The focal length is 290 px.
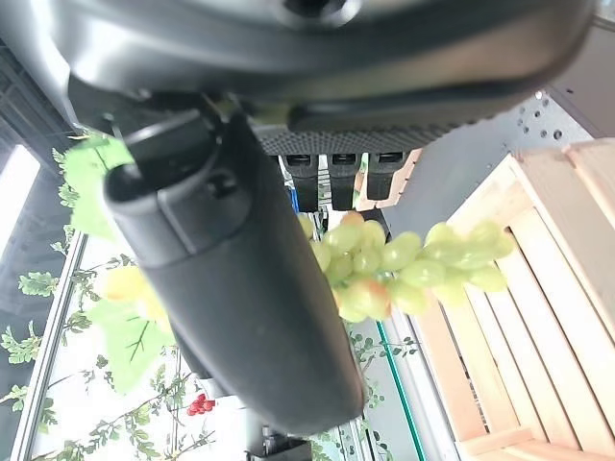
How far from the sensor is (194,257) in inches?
2.17

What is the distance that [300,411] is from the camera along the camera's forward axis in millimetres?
75

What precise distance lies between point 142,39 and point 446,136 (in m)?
0.632

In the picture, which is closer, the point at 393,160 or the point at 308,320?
the point at 308,320

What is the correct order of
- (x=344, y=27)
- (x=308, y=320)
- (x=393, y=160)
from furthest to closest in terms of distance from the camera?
1. (x=393, y=160)
2. (x=308, y=320)
3. (x=344, y=27)

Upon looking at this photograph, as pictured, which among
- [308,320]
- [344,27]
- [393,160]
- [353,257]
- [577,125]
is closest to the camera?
[344,27]

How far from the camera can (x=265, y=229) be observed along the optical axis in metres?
0.060

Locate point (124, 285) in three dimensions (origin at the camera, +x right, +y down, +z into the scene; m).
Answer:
(-0.115, 0.030, 0.182)

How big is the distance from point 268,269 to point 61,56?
0.050 m

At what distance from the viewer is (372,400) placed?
0.960 metres

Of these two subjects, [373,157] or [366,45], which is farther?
[373,157]

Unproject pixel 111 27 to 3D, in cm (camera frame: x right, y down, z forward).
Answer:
(-2.7, -2.9, 4.0)

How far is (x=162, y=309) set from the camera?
176 millimetres

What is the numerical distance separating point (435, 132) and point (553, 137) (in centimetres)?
43.7

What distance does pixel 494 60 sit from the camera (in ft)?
0.144

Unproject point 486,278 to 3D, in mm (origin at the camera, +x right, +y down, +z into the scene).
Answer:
(115, 25, 184)

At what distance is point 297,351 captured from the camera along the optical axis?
0.068 m

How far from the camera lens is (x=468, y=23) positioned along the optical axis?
3.9cm

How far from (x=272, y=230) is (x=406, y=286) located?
0.132 meters

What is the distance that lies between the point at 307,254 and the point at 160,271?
0.032m

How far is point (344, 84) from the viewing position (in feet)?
0.156

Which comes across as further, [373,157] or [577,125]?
[577,125]
